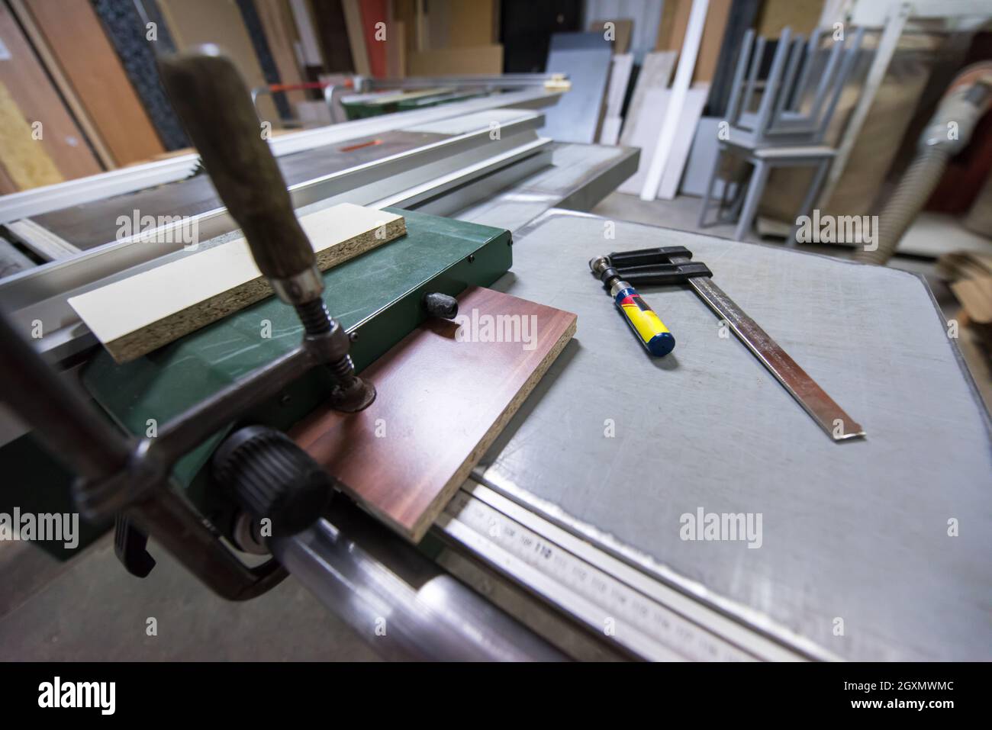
the particle board panel at pixel (217, 284) distance from lens = 15.4 in
nearest pick (the green machine base at pixel (276, 331), the spot at pixel (659, 545)) = the spot at pixel (659, 545)
the green machine base at pixel (276, 331) ↔ the brown wood panel at pixel (436, 408) distance = 5.3 in
proximity winner the clamp handle at pixel (240, 164) vs the spot at pixel (790, 468) = the clamp handle at pixel (240, 164)
camera range to the brown wood panel at pixel (436, 408) = 13.9 in
